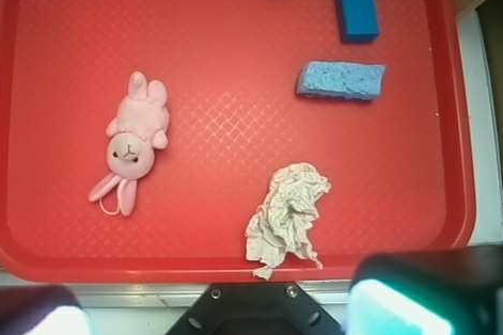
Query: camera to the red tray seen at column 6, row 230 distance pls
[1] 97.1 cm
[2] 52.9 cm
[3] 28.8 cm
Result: 3
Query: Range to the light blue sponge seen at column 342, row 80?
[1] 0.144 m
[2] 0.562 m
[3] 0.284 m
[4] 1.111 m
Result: 3
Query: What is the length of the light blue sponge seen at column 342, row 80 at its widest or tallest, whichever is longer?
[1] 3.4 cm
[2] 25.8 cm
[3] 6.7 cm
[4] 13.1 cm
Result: 3
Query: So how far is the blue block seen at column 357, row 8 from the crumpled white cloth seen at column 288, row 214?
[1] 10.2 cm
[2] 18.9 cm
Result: 2
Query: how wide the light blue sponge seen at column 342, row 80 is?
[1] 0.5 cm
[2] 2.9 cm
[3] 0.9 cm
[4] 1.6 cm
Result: 2
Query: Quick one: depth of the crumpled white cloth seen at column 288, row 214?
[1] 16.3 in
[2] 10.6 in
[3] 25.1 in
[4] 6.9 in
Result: 2
